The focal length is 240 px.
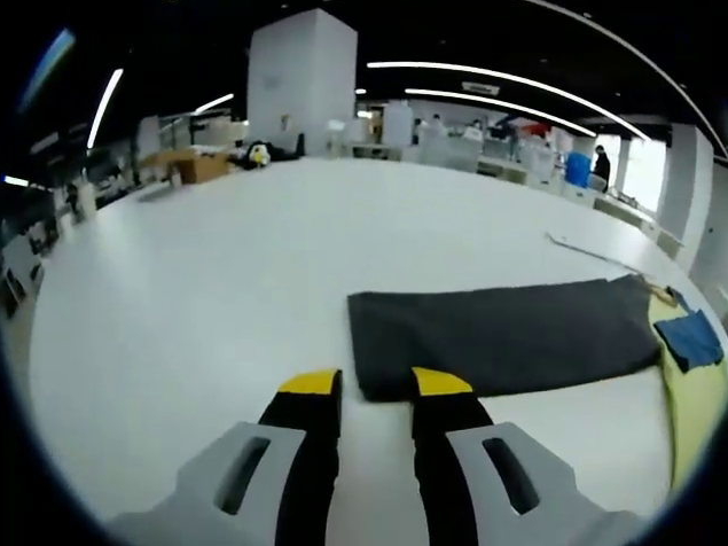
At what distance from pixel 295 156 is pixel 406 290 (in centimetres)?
101.1

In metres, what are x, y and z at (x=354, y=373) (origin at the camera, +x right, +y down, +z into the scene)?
(-0.006, 0.057, 0.132)

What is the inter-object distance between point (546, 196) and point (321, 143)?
2293mm

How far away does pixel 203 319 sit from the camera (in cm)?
15.9

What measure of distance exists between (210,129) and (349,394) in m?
5.533

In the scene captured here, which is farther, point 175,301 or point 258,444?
point 175,301

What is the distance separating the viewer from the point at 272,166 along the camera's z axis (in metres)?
0.833

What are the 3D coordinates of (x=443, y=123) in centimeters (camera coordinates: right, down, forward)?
(196.4, -377.1, 507.5)

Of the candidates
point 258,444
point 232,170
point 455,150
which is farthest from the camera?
point 455,150

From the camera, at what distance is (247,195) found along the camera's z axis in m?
0.470

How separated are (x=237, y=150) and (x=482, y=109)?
6.350 metres

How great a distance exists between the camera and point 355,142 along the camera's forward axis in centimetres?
219.0

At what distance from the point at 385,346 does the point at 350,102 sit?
340.5 cm

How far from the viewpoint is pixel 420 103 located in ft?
16.650

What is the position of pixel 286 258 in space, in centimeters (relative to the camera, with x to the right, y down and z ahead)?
(-8.0, -1.4, 24.1)

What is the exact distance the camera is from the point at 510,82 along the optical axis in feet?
11.660

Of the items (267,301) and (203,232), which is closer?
(267,301)

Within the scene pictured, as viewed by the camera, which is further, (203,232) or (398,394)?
(203,232)

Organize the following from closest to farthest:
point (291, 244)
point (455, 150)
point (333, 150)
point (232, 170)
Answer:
point (291, 244)
point (232, 170)
point (333, 150)
point (455, 150)

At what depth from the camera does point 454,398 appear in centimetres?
8.0

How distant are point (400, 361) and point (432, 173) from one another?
71.7cm

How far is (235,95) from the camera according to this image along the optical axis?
7.118 feet

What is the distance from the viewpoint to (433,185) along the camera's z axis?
1.851 feet
